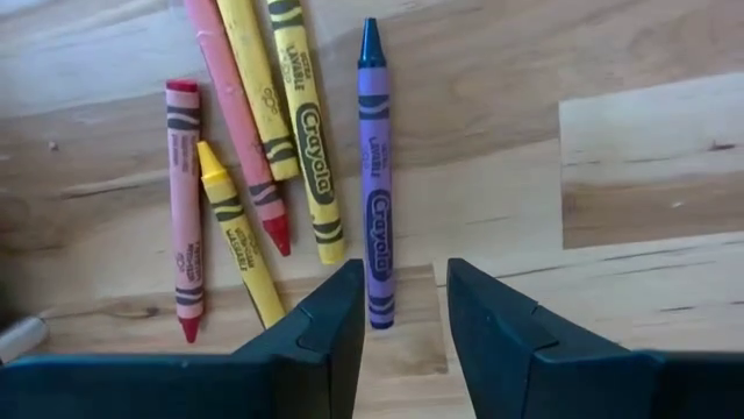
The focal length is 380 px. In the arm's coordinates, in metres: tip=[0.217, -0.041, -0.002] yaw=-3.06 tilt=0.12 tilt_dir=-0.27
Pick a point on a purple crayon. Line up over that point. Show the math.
Purple crayon: at (374, 198)
Where the gripper would land: (410, 259)
Offset right in the picture ≈ -0.010 m
Offset up in the picture ≈ 0.021 m
Picture right, in the arm's axes = (cos(yaw), sin(yaw)) = (cos(-3.06), sin(-3.06)) = (-0.997, -0.082)
Picture up, in the arm's axes = (-sin(yaw), cos(yaw)) = (0.082, -0.997)
Move = offset right * picture right + offset up * picture up = -0.010 * (-0.997, -0.082) + 0.021 * (0.082, -0.997) = (0.012, -0.020) m
New position = tip + move = (0.217, -0.041) + (0.012, -0.020) = (0.229, -0.061) m
Distance to move = sqrt(0.012^2 + (-0.020)^2) = 0.023 m
Lined up to begin with (within 0.02 m)? 0.023 >= 0.02, so no
